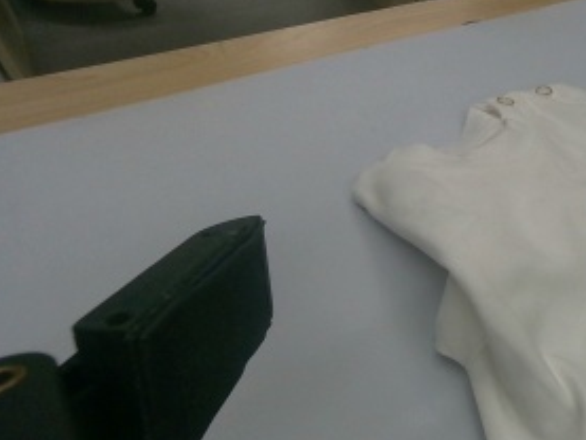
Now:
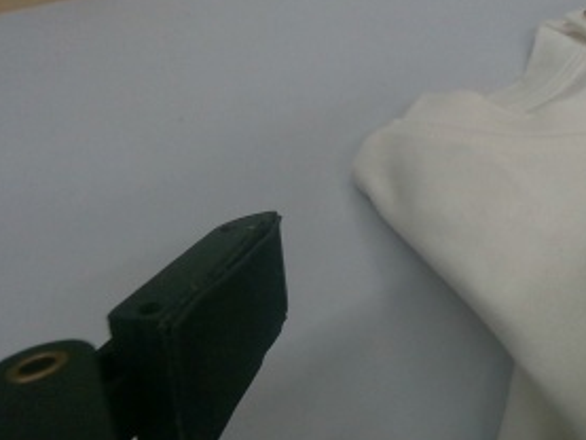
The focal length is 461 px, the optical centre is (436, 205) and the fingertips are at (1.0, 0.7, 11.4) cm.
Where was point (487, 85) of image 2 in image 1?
[436, 143]
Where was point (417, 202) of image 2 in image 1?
[391, 201]
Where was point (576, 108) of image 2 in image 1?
[486, 153]
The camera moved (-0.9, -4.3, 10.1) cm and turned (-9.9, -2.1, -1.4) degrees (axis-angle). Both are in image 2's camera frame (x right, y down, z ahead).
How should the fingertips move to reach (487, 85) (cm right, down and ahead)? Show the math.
In image 1: (436, 143)
Lens distortion: small
Corrected for the turn = (436, 143) rotated by (9.9, 2.1, 1.4) degrees = (456, 59)
Parallax in x = 456 − 487 = -31 px
Pixels from centre = 456 − 436 = 20 px
Depth = (focal length × move right − pixels from centre × move ahead) / parallax = (461 × (-0.9) − 20 × 10.1) / (-31) = (-414.9 − 202) / (-31) = -616.9 / (-31) = 19.9 cm
Right of the camera = (x − centre x) × depth / focal length = (487 − 436) × 19.9 / 461 = 2.2 cm
Down from the camera = (y − centre y) × depth / focal length = (85 − 205) × 19.9 / 461 = -5.2 cm
From the fingertips = (right, down, depth) − fingertips = (2.2, -5.2, 19.9) − (1.0, 0.7, 11.4) = (1.2, -5.9, 8.5) cm
Is that point where the fingertips would close? no
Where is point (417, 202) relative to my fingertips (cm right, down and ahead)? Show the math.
In image 1: (391, 201)
Lens distortion: small
Corrected for the turn = (391, 201) rotated by (9.9, 2.1, 1.4) degrees = (409, 120)
Parallax in y = 120 − 202 = -82 px
Pixels from centre = 120 − 205 = -85 px
Depth = (focal length × move down − pixels from centre × move ahead) / parallax = (461 × (-4.3) − (-85) × 10.1) / (-82) = (-1982.3 − (-858.5)) / (-82) = -1123.8 / (-82) = 13.7 cm
Right of the camera = (x − centre x) × depth / focal length = (417 − 436) × 13.7 / 461 = -0.6 cm
Down from the camera = (y − centre y) × depth / focal length = (202 − 205) × 13.7 / 461 = -0.1 cm
From the fingertips = (right, down, depth) − fingertips = (-0.6, -0.1, 13.7) − (1.0, 0.7, 11.4) = (-1.6, -0.8, 2.3) cm
Is that point where the fingertips would close? no
